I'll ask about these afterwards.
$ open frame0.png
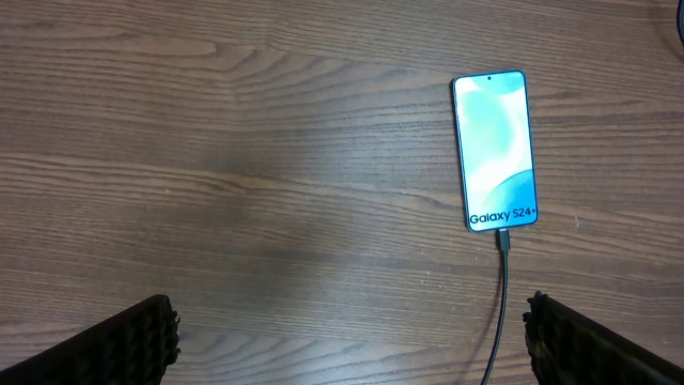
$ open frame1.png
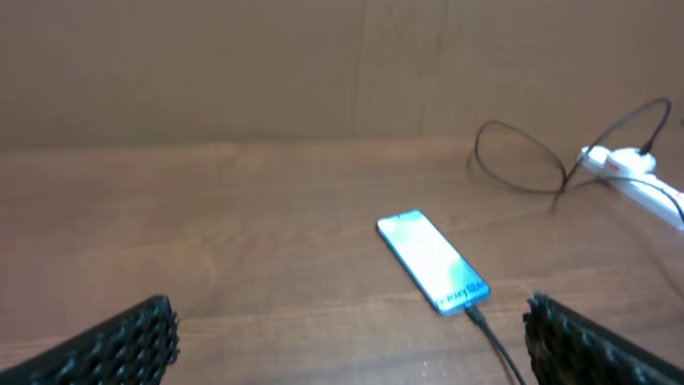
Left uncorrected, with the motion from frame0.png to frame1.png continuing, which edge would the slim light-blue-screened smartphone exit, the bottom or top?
bottom
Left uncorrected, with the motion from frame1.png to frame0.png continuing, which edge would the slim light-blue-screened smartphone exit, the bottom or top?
top
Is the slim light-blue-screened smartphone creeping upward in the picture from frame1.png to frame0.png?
yes
